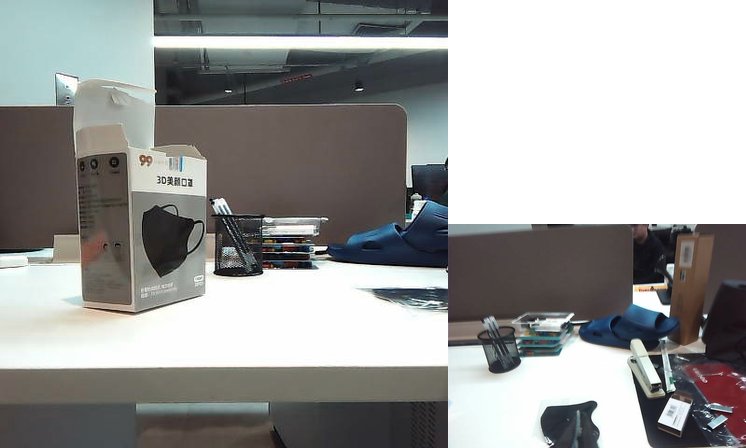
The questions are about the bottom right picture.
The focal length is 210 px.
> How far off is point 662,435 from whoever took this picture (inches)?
13.8 inches.
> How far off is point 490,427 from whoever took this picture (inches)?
15.4 inches.
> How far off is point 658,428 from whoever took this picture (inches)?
14.3 inches.
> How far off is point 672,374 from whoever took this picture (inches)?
19.2 inches.
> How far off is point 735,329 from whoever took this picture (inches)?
21.4 inches.
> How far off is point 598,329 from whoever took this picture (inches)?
26.2 inches.
